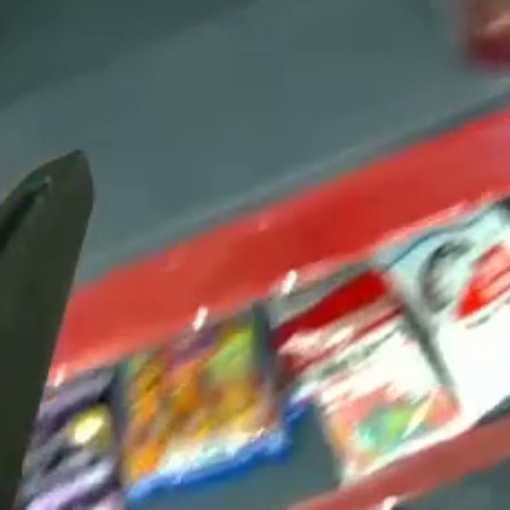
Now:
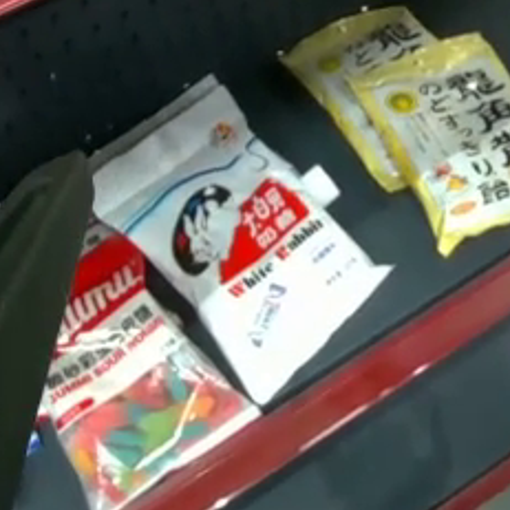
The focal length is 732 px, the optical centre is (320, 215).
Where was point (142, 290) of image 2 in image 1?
[397, 316]
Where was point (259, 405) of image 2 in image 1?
[474, 418]
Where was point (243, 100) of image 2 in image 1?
hidden
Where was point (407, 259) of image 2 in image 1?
out of view
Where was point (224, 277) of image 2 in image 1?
[456, 316]
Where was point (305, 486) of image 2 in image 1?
[483, 479]
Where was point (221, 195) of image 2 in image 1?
[460, 250]
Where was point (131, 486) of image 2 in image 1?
[370, 463]
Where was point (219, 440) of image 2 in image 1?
[440, 439]
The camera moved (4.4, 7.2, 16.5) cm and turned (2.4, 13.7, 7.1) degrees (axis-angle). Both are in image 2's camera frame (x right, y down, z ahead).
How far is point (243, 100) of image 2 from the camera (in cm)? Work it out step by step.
Same point in image 1: hidden, so can't triangulate
Depth by eye ≈ 66.3 cm
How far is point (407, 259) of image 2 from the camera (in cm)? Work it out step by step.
Same point in image 1: out of view, so can't triangulate
Depth by eye ≈ 55.8 cm
